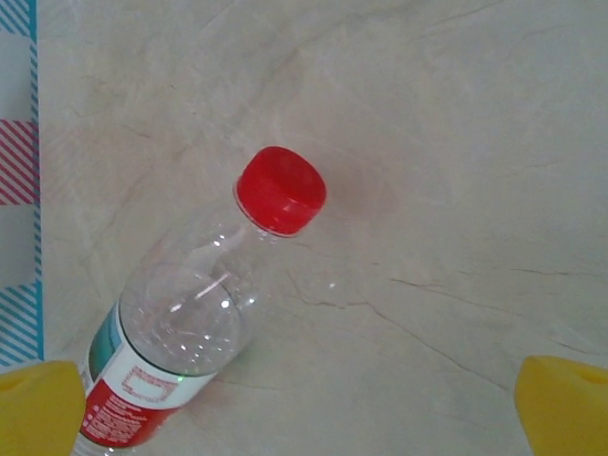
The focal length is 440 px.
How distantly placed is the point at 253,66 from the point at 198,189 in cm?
7.7

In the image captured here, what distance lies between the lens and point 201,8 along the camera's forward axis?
237 millimetres

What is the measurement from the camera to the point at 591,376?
0.08m

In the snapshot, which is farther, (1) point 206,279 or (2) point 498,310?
(1) point 206,279

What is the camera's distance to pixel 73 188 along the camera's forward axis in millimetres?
359

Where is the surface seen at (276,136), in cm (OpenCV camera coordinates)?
(-1.3, -4.4, 20.8)

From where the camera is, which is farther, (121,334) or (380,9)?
(121,334)

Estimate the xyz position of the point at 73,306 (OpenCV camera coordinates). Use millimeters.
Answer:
(-202, 68, 375)

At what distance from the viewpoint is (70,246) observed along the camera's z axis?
370mm

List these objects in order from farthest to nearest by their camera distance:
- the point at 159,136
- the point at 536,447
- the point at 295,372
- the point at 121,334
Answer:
the point at 159,136
the point at 295,372
the point at 121,334
the point at 536,447

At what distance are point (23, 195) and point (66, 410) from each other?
44.3cm

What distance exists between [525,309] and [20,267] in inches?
19.06

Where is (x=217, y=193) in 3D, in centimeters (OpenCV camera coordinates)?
(-4.8, -1.9, 24.0)

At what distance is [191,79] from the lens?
0.25m

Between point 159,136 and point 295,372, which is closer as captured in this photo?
point 295,372

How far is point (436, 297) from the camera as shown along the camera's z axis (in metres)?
0.16

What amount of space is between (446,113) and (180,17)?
175mm

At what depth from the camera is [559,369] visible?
0.08 m

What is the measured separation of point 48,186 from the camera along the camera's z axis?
393 millimetres

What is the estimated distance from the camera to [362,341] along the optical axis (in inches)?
7.36

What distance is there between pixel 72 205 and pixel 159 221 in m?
0.14

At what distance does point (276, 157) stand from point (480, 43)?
0.08 meters

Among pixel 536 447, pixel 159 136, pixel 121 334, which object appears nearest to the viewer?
pixel 536 447
